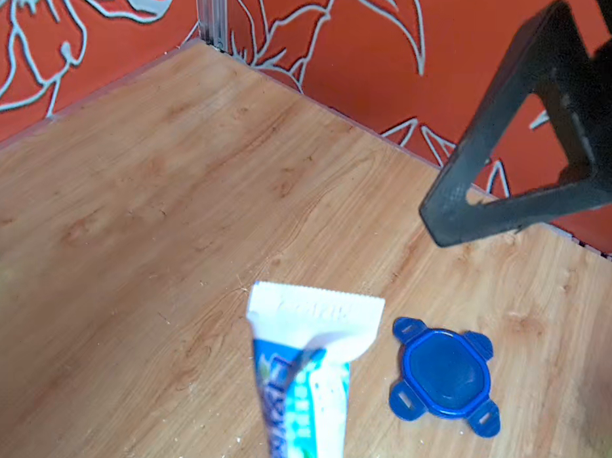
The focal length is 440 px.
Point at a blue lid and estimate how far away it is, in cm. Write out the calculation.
Location: (445, 384)
Opposite edges: (438, 415), (456, 332)
Size in the image = √((456 − 438)² + (415 − 332)²) = 85 px
True size ≈ 8.4 cm
Distance = focal length × true size ÷ size in the image = 440 × 8.4 ÷ 85 = 43.5 cm
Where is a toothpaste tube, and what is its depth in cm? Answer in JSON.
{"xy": [291, 340], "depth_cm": 7.7}
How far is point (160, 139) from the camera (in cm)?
55.7
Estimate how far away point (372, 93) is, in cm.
68.2
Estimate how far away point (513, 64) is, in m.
0.131
